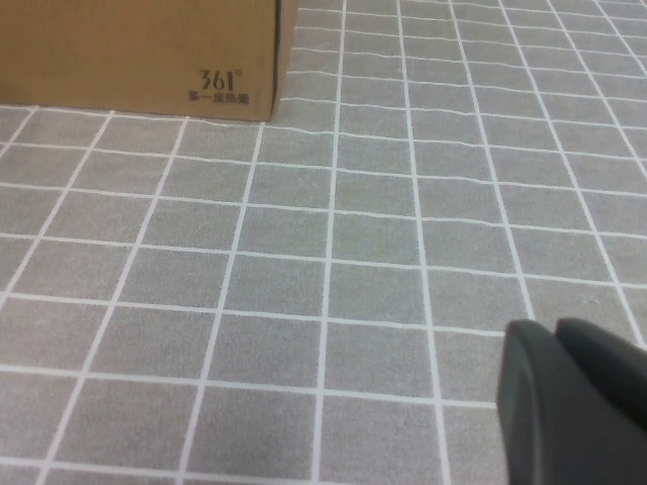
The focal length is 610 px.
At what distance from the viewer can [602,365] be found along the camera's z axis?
0.10 m

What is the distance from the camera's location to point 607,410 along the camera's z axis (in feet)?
0.28

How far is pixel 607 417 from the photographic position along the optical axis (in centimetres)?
8.3

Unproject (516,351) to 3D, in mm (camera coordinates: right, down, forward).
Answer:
(36, 18, 109)

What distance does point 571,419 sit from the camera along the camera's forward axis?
8.2 cm

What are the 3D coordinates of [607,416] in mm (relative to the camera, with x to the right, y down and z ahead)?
(39, 23, 83)

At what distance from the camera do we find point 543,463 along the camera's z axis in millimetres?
72

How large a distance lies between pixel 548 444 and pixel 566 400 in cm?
1.3

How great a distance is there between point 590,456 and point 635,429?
0.01 metres

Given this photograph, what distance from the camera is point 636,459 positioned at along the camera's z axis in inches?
2.85

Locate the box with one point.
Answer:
(142, 51)

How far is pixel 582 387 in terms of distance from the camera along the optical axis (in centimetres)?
9.0

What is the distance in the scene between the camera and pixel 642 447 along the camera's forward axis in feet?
0.25
